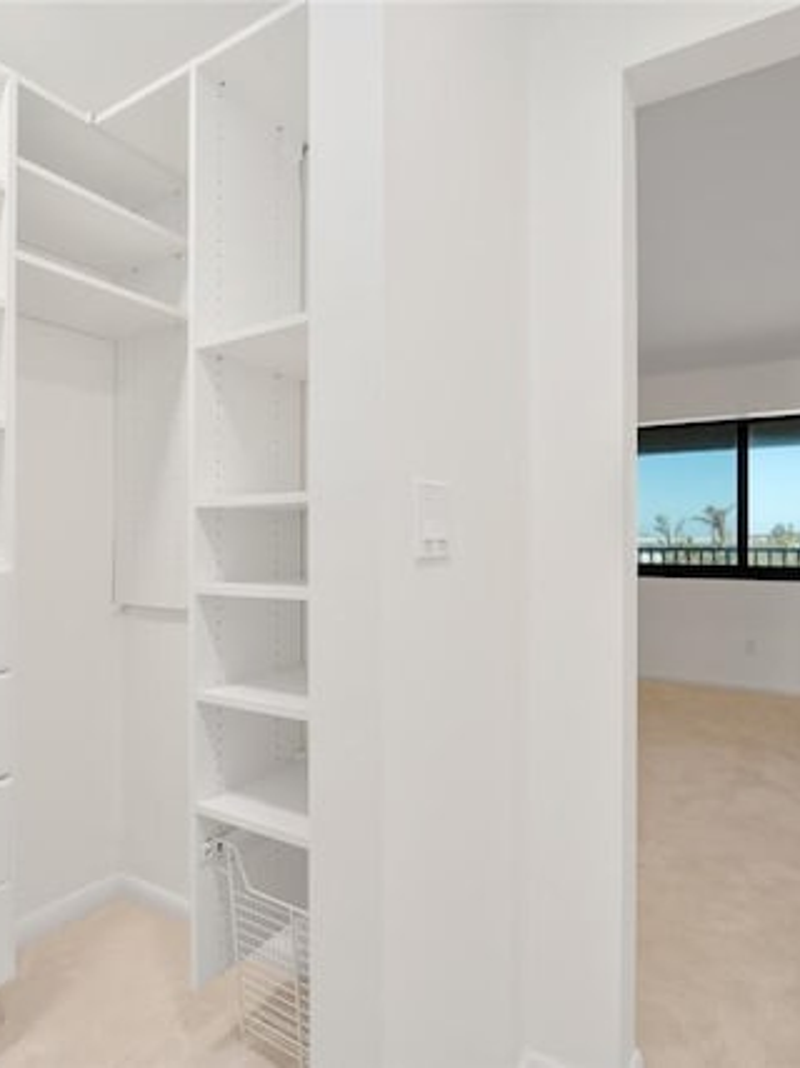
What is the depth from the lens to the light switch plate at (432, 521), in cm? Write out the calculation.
Edges: (433, 480), (432, 563)
True span across the line of sight ≈ 13.8 cm
Apparent span = sqrt((433 - 432)^2 + (563 - 480)^2) = 83 px
Focal length ≈ 690 px
Depth = focal length * true span / apparent span = 690 * 13.8 / 83 = 114.7 cm
